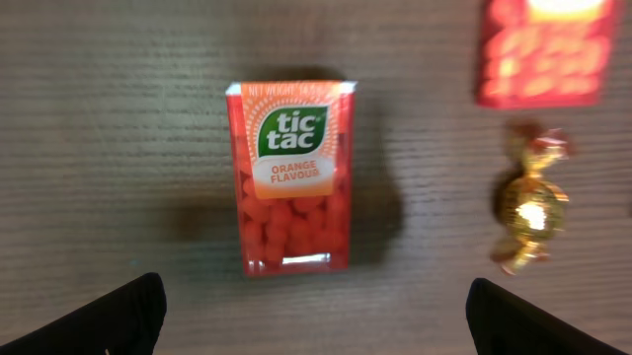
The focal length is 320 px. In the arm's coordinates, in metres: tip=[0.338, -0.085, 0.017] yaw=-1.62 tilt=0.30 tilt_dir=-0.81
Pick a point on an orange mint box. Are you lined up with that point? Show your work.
Orange mint box: at (291, 192)
Going straight down, the gripper lands at: (304, 273)
Gap right in the image ≈ -0.003 m
Gap up in the image ≈ 0.029 m
Image right, in the arm's axes = (cos(yaw), sin(yaw)) = (cos(-1.62), sin(-1.62)) = (-0.049, -0.999)
Image up, in the arm's axes = (-sin(yaw), cos(yaw)) = (0.999, -0.049)
Move = gap right × image right + gap up × image up = -0.003 × (-0.049, -0.999) + 0.029 × (0.999, -0.049) = (0.029, 0.002) m
New position = tip + move = (0.338, -0.085) + (0.029, 0.002) = (0.367, -0.083) m
Length of the move = √(0.029² + 0.002²) = 0.029 m
Lined up (within 0.02 m)? 0.029 ≥ 0.02, so no
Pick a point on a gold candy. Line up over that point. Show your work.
Gold candy: at (530, 213)
Going straight down, the gripper lands at: (304, 273)
Gap right in the image ≈ 0.083 m
Gap up in the image ≈ 0.017 m
Image right, in the arm's axes = (cos(yaw), sin(yaw)) = (cos(-1.62), sin(-1.62)) = (-0.049, -0.999)
Image up, in the arm's axes = (-sin(yaw), cos(yaw)) = (0.999, -0.049)
Move = gap right × image right + gap up × image up = 0.083 × (-0.049, -0.999) + 0.017 × (0.999, -0.049) = (0.013, -0.084) m
New position = tip + move = (0.338, -0.085) + (0.013, -0.084) = (0.351, -0.169) m
Length of the move = √(0.013² + (-0.084)²) = 0.085 m
Already lined up (within 0.02 m)? 0.085 ≥ 0.02, so no
